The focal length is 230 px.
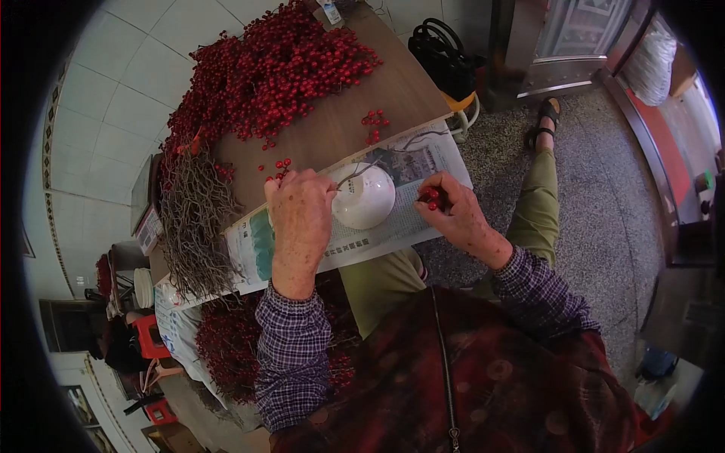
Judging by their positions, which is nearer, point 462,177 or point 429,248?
point 462,177

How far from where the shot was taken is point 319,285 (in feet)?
2.050

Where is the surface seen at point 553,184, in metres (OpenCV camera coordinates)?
(0.509, -0.130, 0.529)

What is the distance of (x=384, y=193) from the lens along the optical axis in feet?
1.173

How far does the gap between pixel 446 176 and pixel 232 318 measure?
889 millimetres

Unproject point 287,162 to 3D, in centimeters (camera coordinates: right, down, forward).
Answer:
(-13.1, -9.6, 30.6)

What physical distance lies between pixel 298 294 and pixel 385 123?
11.92 inches

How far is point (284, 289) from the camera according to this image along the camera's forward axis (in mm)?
241

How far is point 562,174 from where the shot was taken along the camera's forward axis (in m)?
0.711

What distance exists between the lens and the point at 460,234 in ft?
0.953

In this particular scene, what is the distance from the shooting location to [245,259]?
0.464m

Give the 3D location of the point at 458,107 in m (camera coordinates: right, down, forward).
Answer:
(0.252, -0.385, 0.634)

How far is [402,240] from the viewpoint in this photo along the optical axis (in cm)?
38.7

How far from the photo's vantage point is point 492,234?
0.975 feet

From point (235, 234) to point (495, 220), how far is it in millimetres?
830

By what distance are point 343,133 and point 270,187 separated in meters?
0.199

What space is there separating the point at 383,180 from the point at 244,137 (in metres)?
0.383

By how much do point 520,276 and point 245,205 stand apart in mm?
526

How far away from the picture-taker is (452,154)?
1.185 feet
